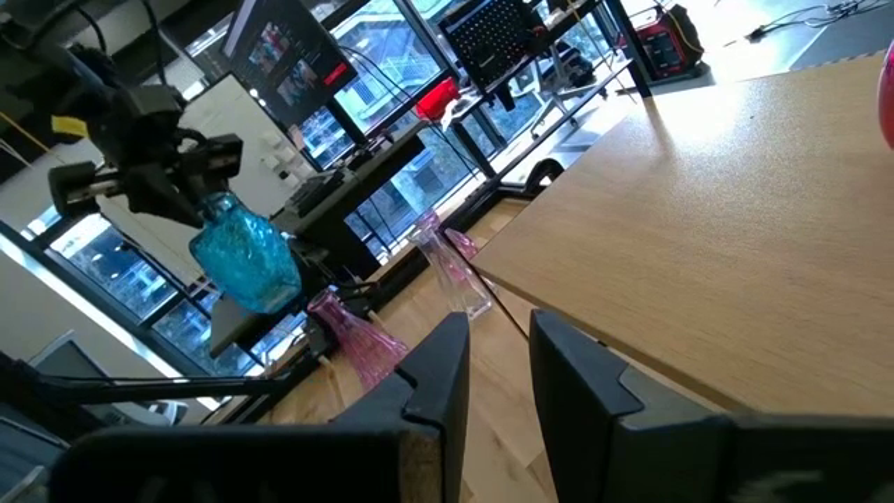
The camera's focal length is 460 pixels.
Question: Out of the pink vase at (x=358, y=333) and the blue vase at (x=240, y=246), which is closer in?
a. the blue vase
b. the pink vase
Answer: a. the blue vase

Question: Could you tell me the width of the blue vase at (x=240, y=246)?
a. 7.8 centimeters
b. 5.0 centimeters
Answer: a. 7.8 centimeters

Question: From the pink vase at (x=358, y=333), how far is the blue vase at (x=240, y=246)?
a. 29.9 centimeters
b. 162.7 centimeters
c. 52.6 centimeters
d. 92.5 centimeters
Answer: a. 29.9 centimeters

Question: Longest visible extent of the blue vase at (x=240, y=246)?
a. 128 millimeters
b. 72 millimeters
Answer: a. 128 millimeters

